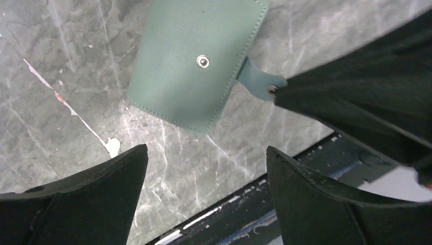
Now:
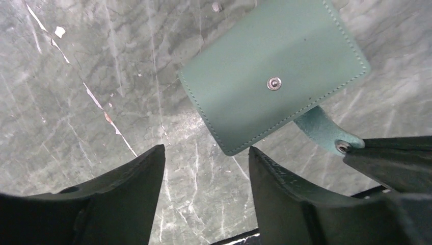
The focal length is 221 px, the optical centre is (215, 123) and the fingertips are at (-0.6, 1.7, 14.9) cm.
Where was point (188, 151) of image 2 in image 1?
[153, 124]
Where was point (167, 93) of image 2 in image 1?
[123, 64]
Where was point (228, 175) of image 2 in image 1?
[196, 144]
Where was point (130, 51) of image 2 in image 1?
[76, 20]
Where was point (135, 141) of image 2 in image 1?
[95, 120]
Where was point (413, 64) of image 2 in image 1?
[341, 20]
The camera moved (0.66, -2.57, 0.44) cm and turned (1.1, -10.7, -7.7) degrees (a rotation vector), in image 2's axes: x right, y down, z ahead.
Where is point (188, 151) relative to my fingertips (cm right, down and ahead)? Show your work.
Match in image 1: (153, 124)
Lens distortion: small
With the camera's turn undone = (153, 124) rotated by (-1.1, 10.7, 7.7) degrees = (196, 123)
Parallax in y = 123 − 151 = -28 px
Pixels from centre = 123 − 123 = 0 px
Depth = (focal length × move down − pixels from centre × move ahead) / parallax = (221 × (-2.57) − 0 × 0.44) / (-28) = (-567.97 − 0) / (-28) = -567.97 / (-28) = 20.3 cm
Right of the camera = (x − centre x) × depth / focal length = (188 − 215) × 20.3 / 221 = -2.5 cm
Down from the camera = (y − centre y) × depth / focal length = (151 − 123) × 20.3 / 221 = 2.6 cm
From the fingertips = (right, down, depth) − fingertips = (-2.5, 2.6, 20.3) − (-0.6, 1.7, 14.9) = (-1.9, 0.9, 5.4) cm
Would closing now pinch that exact spot? no
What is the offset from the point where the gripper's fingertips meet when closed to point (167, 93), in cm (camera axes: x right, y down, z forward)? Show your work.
Match in image 1: (123, 64)
Lens distortion: small
With the camera's turn undone = (123, 64) rotated by (-1.1, 10.7, 7.7) degrees = (176, 63)
Parallax in y = 63 − 93 = -30 px
Pixels from centre = 63 − 123 = -60 px
Depth = (focal length × move down − pixels from centre × move ahead) / parallax = (221 × (-2.57) − (-60) × 0.44) / (-30) = (-567.97 − (-26.4)) / (-30) = -541.57 / (-30) = 18.1 cm
Right of the camera = (x − centre x) × depth / focal length = (167 − 215) × 18.1 / 221 = -3.9 cm
Down from the camera = (y − centre y) × depth / focal length = (93 − 123) × 18.1 / 221 = -2.5 cm
From the fingertips = (right, down, depth) − fingertips = (-3.9, -2.5, 18.1) − (-0.6, 1.7, 14.9) = (-3.3, -4.2, 3.2) cm
Would closing now pinch that exact spot? no
